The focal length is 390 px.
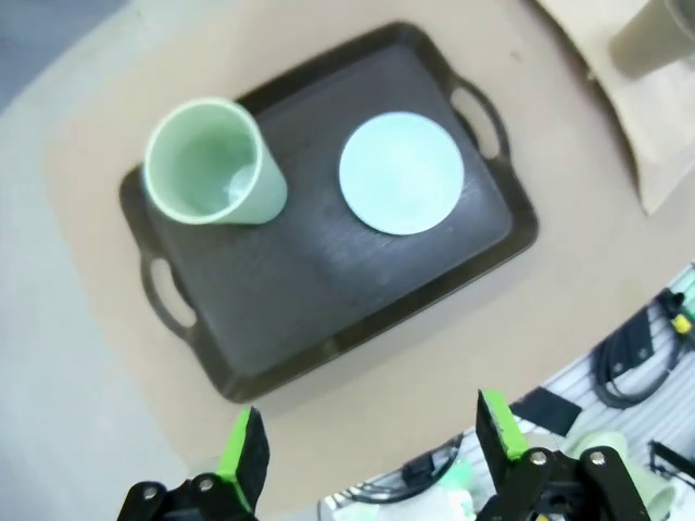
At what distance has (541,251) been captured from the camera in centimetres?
41.1

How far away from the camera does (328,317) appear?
1.354 ft

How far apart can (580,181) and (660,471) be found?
60.1cm

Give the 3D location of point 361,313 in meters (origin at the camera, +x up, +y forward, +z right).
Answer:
(-0.050, 0.412, 0.015)

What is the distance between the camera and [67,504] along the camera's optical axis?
1.034m

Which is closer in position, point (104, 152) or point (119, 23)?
point (104, 152)

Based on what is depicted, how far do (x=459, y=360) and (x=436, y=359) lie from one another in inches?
1.09

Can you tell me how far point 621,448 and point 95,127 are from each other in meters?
0.953

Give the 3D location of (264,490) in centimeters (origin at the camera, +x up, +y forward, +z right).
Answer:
(-27.7, 42.8, -10.2)

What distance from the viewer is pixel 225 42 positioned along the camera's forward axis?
401mm

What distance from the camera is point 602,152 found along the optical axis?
0.403 m

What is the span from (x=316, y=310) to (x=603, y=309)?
347 mm

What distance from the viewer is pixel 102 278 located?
0.416 m

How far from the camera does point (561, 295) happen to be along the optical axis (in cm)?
41.4

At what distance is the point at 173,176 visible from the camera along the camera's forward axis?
282mm

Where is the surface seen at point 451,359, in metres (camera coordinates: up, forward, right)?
(-0.104, 0.419, 0.115)

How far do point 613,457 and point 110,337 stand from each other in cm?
49.7

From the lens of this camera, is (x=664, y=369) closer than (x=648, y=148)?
No

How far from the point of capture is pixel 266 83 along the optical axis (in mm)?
380

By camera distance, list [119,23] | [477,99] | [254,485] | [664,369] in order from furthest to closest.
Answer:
[119,23], [664,369], [477,99], [254,485]

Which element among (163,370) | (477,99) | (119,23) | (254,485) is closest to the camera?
(254,485)

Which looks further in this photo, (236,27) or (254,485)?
(236,27)

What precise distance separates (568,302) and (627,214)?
5.57 inches
